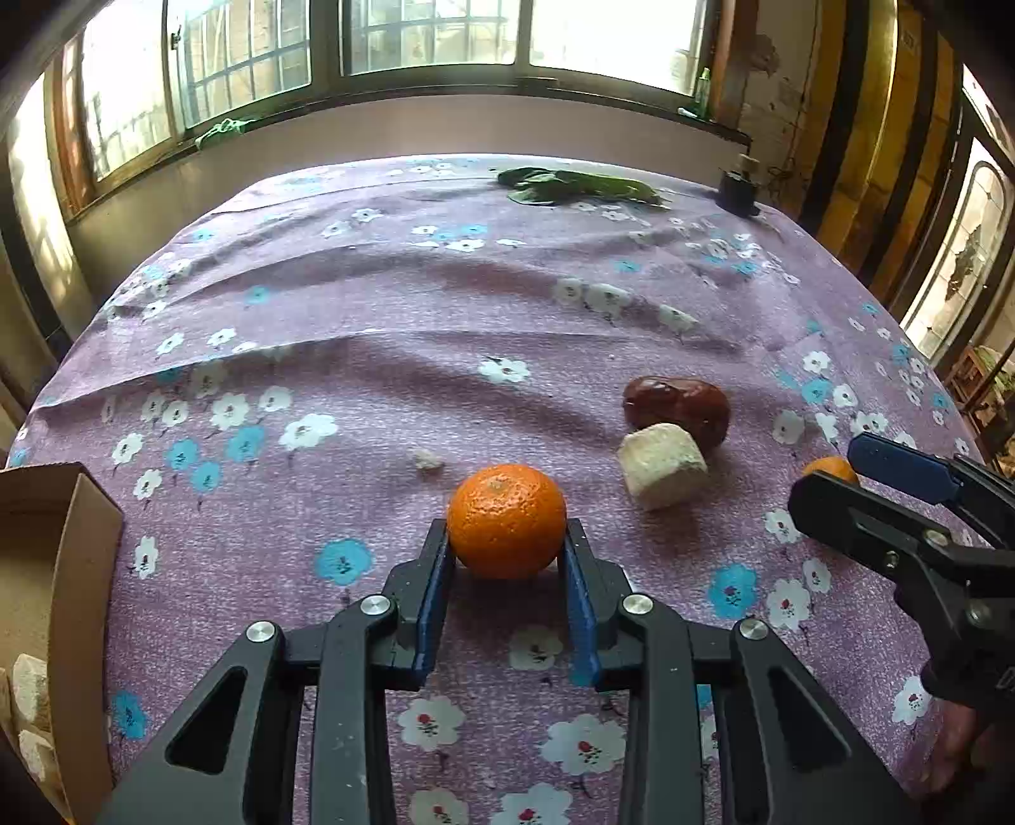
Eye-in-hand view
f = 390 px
Prompt: If a cloth is pulled across the picture starting from the left edge, which gets covered first: the dark red date or the small orange tangerine located at (507, 511)?
Response: The small orange tangerine.

Prompt: Would the dark red date have to move leftward in the image to sit directly above or below the small orange tangerine located at (507, 511)?
Response: Yes.

